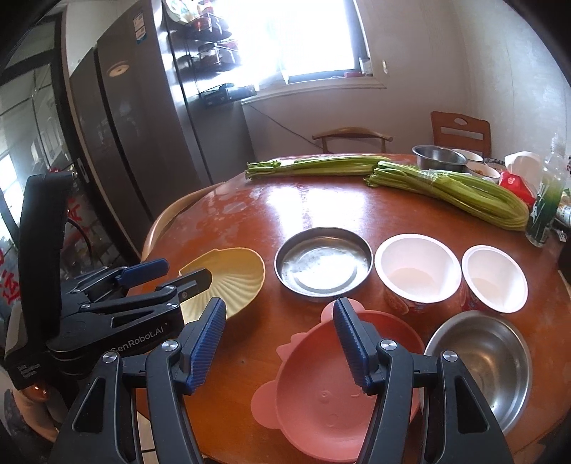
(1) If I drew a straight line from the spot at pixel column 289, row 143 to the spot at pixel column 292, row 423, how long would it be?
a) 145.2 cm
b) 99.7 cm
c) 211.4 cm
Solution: a
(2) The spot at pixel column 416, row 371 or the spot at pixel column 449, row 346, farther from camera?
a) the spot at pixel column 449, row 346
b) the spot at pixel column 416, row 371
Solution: a
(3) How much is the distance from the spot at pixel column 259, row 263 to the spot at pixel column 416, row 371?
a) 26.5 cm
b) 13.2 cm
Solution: a
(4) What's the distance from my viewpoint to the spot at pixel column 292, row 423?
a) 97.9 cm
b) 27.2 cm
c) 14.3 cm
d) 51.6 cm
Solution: c
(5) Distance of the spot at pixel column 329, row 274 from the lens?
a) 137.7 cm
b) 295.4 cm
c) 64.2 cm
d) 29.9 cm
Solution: d
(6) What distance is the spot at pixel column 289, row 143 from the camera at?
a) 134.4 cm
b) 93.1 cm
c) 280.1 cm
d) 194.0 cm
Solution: a
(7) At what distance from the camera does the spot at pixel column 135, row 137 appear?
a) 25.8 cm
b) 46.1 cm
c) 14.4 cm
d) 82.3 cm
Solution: d
